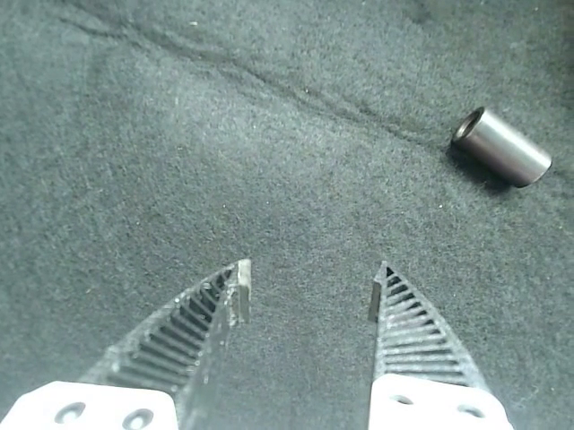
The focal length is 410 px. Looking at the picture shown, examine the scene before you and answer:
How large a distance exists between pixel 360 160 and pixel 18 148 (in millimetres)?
123

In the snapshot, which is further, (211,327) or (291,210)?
(291,210)

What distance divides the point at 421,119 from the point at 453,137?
0.58 inches

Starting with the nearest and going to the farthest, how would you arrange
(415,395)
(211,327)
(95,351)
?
(415,395) < (211,327) < (95,351)

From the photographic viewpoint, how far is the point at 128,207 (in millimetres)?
144

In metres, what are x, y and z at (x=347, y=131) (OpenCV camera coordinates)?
(0.027, -0.031, 0.161)

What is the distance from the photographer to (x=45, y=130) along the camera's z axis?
0.143 metres

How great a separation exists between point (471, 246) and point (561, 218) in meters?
0.045

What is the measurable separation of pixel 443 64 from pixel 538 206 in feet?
0.234

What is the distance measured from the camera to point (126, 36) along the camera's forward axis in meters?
0.152

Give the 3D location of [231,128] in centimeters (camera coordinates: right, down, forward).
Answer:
(-1.8, -3.1, 15.4)

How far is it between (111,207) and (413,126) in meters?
0.120

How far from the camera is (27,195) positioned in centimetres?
13.9

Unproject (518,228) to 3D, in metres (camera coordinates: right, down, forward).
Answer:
(0.098, 0.008, 0.168)

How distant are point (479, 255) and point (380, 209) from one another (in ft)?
0.146

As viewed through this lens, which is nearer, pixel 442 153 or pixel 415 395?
pixel 415 395

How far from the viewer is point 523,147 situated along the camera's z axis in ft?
0.514

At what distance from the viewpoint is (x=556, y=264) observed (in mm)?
168

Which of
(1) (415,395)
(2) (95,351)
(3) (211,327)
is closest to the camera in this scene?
(1) (415,395)

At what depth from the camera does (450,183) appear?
0.165m

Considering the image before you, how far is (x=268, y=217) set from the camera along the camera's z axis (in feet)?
0.496

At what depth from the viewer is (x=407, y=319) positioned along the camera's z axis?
10.0 centimetres

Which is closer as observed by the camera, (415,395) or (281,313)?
(415,395)
